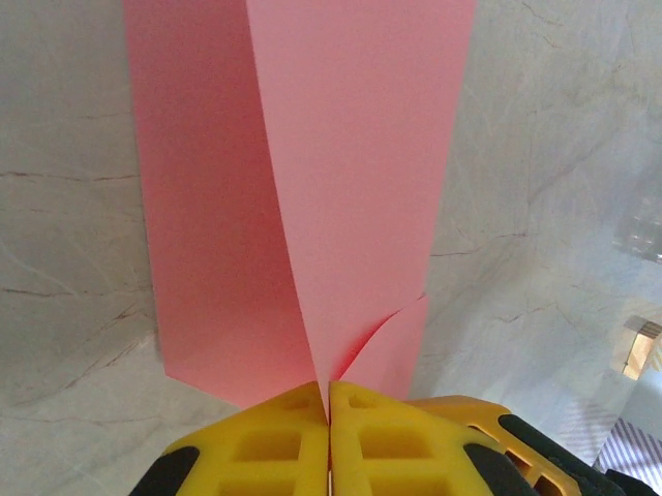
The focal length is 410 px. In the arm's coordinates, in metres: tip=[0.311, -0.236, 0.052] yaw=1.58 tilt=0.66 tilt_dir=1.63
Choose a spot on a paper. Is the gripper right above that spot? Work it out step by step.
Paper: at (295, 119)
Spot straight below the gripper: (271, 349)
Gap right in the picture ≈ 0.013 m
Gap up in the picture ≈ 0.059 m
Picture right, in the arm's axes = (cos(yaw), sin(yaw)) = (cos(1.58), sin(1.58)) = (-0.009, 1.000)
Picture up, in the arm's axes = (-sin(yaw), cos(yaw)) = (-1.000, -0.009)
Move = gap right × picture right + gap up × picture up = 0.013 × (-0.009, 1.000) + 0.059 × (-1.000, -0.009) = (-0.059, 0.012) m
New position = tip + move = (0.311, -0.236) + (-0.059, 0.012) = (0.252, -0.224) m
Distance to move = √((-0.059)² + 0.012²) = 0.060 m
Lined up (within 0.02 m)? 0.060 ≥ 0.02, so no
